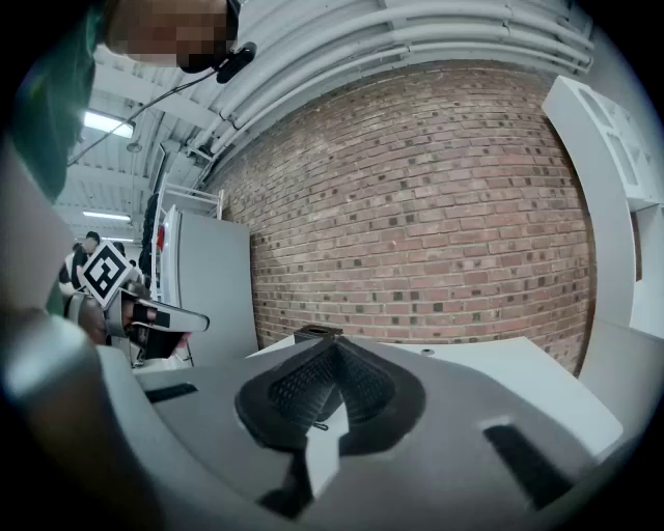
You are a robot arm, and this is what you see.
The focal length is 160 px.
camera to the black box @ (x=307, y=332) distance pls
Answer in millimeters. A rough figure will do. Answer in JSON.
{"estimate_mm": 689}

